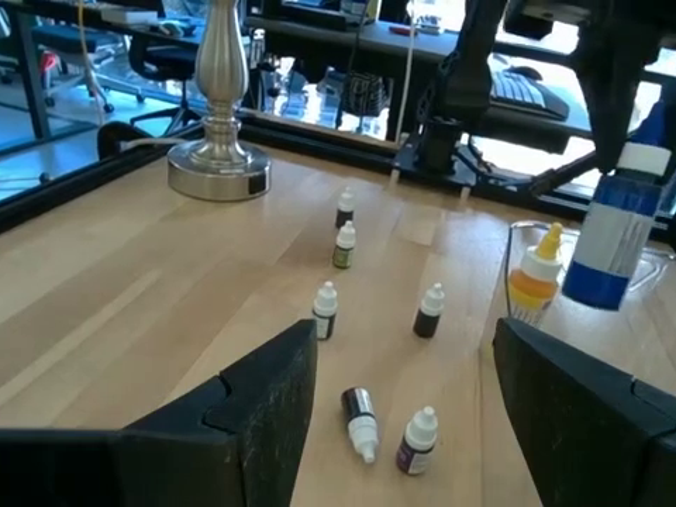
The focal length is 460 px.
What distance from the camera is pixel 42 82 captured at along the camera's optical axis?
3.23 m

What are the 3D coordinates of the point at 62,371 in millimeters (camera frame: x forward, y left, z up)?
(301, 181, -77)

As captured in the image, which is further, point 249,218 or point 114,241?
point 249,218

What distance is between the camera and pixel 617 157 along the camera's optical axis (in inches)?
10.01

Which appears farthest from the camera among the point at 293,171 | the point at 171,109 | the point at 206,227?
the point at 171,109

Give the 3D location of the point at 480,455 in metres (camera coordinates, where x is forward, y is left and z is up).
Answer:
(0.289, -0.092, -0.131)

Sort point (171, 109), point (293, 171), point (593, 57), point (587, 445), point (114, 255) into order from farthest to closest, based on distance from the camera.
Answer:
point (171, 109) > point (293, 171) > point (114, 255) > point (593, 57) > point (587, 445)

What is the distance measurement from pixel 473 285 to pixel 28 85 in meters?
3.65

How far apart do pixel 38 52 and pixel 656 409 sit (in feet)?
13.89

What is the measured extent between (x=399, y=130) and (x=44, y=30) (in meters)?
3.39

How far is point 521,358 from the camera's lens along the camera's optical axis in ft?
0.28

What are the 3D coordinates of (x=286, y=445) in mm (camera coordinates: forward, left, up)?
(80, 9, -34)

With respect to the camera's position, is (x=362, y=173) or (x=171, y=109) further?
(x=171, y=109)

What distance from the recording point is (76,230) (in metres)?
0.45

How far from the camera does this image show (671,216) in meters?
0.64

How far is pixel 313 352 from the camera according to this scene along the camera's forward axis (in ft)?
0.32

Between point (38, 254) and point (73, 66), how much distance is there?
4318 mm

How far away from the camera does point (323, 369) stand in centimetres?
33.5

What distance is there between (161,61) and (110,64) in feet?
3.84

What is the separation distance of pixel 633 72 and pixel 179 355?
33.6 centimetres

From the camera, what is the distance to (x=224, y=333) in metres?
0.35

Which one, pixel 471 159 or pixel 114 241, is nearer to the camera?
pixel 114 241

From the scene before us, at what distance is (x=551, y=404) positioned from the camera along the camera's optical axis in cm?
7.7
